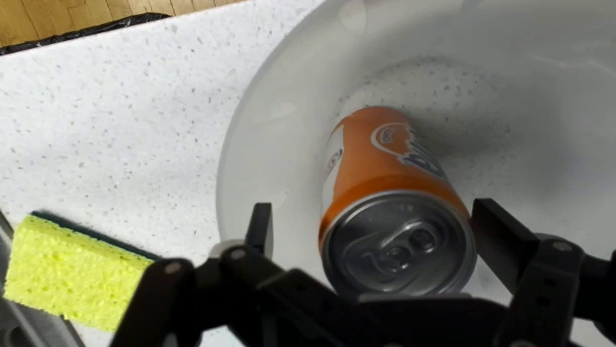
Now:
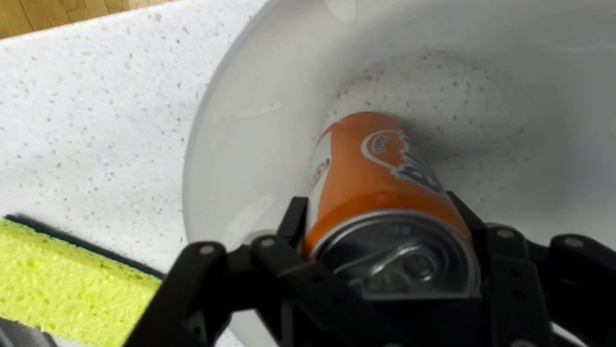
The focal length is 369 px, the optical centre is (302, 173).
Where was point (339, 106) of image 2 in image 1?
[341, 109]
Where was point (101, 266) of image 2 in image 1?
[121, 257]
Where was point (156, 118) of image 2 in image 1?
[172, 121]
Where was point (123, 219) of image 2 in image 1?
[140, 214]
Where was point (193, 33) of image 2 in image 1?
[207, 43]
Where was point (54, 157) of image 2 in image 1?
[76, 157]
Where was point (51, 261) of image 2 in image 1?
[75, 254]
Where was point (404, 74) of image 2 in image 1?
[400, 80]
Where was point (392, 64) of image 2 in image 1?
[389, 71]
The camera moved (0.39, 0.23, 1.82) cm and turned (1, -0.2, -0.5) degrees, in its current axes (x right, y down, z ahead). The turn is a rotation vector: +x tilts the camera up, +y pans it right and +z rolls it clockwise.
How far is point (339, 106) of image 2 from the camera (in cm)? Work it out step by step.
Same point in image 1: (341, 109)
Lens distortion: small
Without the rotation = (341, 109) rotated by (-1, 0.2, 0.5) degrees = (343, 116)
Parallax in y = 116 - 106 = 10 px
Pixels from centre = 116 - 173 = -57 px
Depth = (focal length * move down - pixels from centre * move ahead) / parallax = (369 * 0.23 - (-57) * 1.82) / 10 = (84.87 - (-103.74)) / 10 = 188.61 / 10 = 18.9 cm
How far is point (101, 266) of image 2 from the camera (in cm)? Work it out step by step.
Same point in image 1: (121, 257)
Lens distortion: small
Without the rotation = (121, 257) rotated by (-1, 0.2, 0.5) degrees = (121, 262)
Parallax in x = 121 - 101 = 20 px
Pixels from centre = 121 - 302 = -181 px
Depth = (focal length * move right - pixels from centre * move ahead) / parallax = (369 * 0.39 - (-181) * 1.82) / 20 = (143.91 - (-329.42)) / 20 = 473.33 / 20 = 23.7 cm
